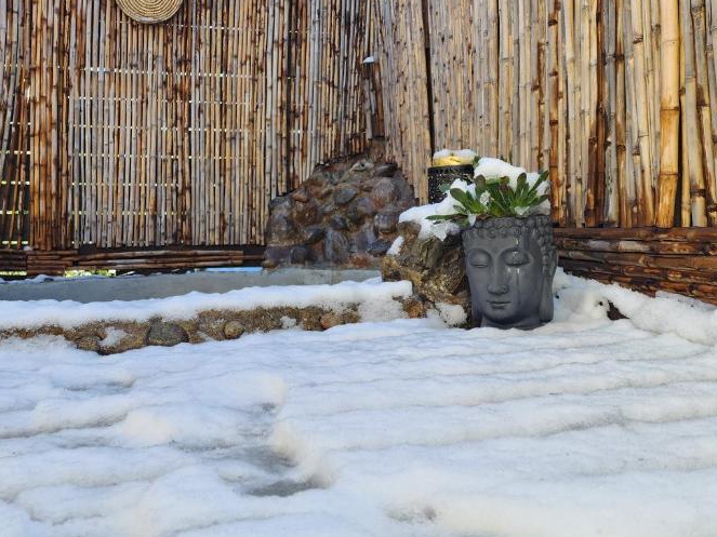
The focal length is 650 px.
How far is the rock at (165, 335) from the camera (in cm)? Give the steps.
Opposite edges: (145, 335), (189, 337)
Actual size ≈ 14.9 cm
Size in the image = √((189 − 145)² + (337 − 335)²) = 44 px
Distance from the camera = focal length × actual size / size in the image = 650 × 14.9 / 44 = 220.1 cm
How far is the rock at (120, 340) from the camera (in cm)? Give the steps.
Opposite edges: (99, 342), (145, 336)
Actual size ≈ 15.7 cm
Size in the image = √((145 − 99)² + (342 − 336)²) = 46 px
Distance from the camera = focal length × actual size / size in the image = 650 × 15.7 / 46 = 221.8 cm
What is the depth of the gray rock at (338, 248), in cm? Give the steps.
Opposite edges: (336, 231), (336, 266)
Actual size ≈ 27.9 cm
Size in the image = 266 − 231 = 35 px
Distance from the camera = focal length × actual size / size in the image = 650 × 27.9 / 35 = 518.1 cm
